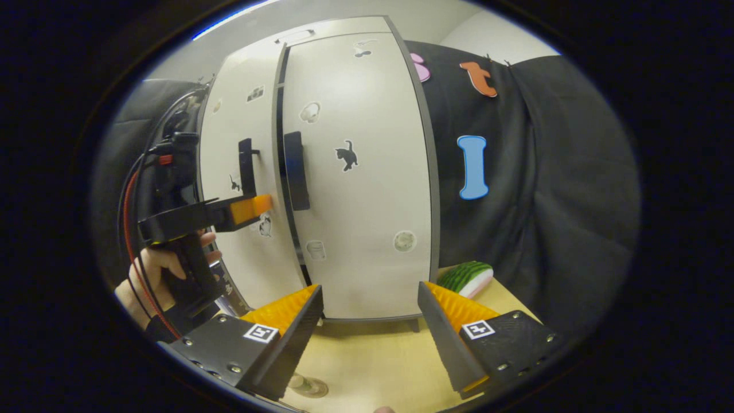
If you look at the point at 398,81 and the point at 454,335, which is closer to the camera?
the point at 454,335

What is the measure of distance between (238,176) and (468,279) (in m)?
0.679

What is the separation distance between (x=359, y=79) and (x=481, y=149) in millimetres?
603

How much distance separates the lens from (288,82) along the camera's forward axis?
0.254m

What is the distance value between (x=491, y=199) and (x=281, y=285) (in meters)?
0.823

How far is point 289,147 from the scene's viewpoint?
260 millimetres

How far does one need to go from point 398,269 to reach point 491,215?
589mm

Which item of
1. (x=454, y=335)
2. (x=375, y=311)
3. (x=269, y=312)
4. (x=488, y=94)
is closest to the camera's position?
(x=454, y=335)

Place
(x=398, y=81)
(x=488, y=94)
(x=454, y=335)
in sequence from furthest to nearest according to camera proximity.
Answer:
(x=488, y=94) → (x=398, y=81) → (x=454, y=335)

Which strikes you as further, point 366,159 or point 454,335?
point 366,159

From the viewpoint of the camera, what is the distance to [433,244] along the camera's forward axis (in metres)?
0.328

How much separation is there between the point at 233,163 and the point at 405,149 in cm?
32.4

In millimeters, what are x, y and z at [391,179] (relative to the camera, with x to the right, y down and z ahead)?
(41, -60, 302)

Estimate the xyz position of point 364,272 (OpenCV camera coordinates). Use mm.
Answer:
(-6, 141, 353)

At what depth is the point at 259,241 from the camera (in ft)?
1.011

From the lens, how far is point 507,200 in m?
0.641

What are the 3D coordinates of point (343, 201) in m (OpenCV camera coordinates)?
(-0.042, -0.018, 0.314)

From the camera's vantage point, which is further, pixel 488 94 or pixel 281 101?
pixel 488 94

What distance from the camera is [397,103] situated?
0.872ft

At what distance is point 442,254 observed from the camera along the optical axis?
2.433ft

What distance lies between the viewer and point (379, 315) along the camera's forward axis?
0.396m

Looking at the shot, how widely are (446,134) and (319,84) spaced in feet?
1.746

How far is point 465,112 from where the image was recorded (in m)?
0.570
